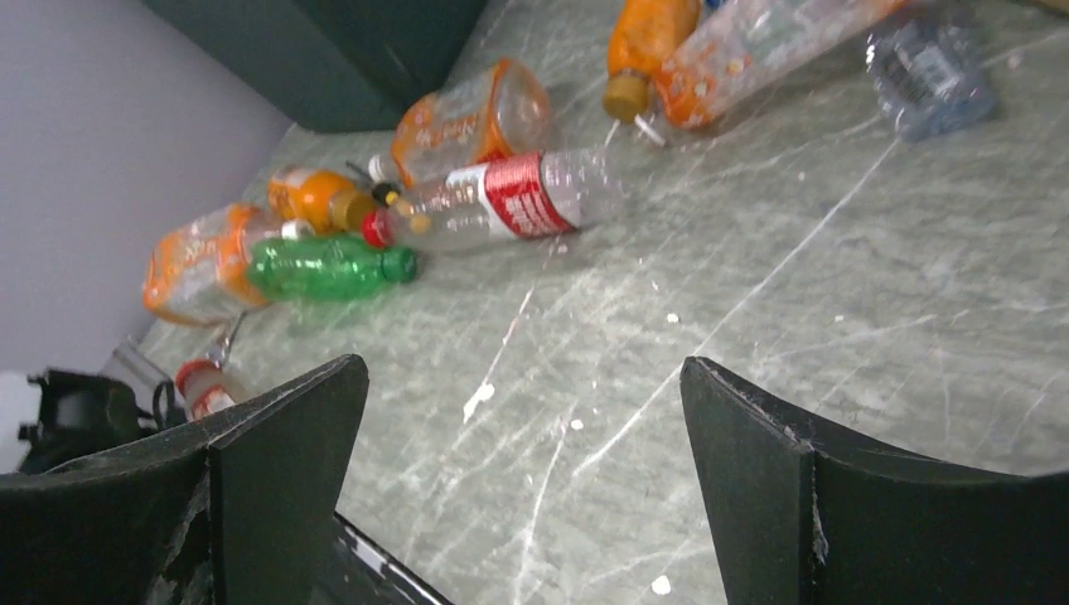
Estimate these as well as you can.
Since the red label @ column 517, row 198 won't move, the green bottle must go to the right in the image to meet it.
To bring the red cap @ column 372, row 227 to the horizontal middle of the image, push it to the right.
